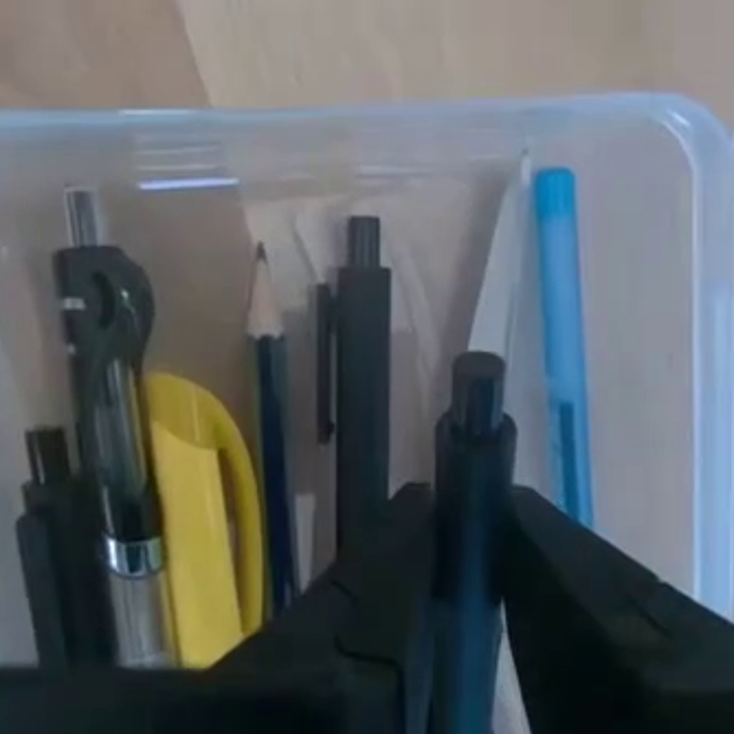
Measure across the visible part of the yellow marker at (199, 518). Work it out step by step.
Physical size ~ 1.7 cm
Endpoints: (164, 522), (261, 513)
Size in pixels = sqrt((261 - 164)**2 + (522 - 513)**2) = 97 px
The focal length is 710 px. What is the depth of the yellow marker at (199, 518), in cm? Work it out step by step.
Distance from the camera = focal length * physical size / size in pixels = 710 * 1.7 / 97 = 12.4 cm
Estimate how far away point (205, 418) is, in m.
0.12
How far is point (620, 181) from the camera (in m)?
0.15
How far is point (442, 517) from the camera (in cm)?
9.6
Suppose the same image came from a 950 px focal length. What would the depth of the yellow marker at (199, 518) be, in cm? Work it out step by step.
Distance from the camera = focal length * physical size / size in pixels = 950 * 1.7 / 97 = 16.6 cm
